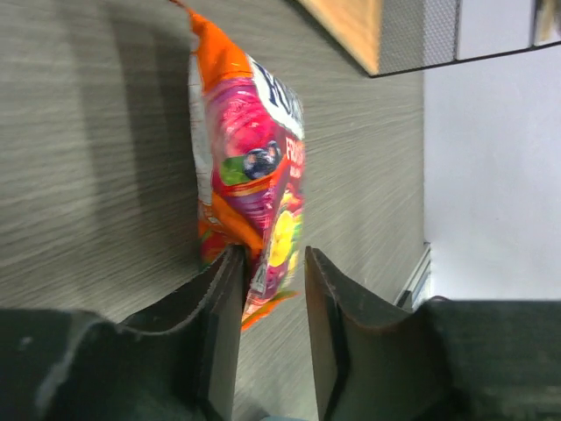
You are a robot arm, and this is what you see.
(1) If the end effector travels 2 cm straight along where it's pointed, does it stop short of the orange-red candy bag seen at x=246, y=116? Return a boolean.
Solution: True
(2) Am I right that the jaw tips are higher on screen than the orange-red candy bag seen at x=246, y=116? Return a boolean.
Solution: False
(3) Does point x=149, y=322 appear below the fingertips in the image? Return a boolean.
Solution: True
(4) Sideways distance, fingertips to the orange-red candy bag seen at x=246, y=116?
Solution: Left 1.0 cm
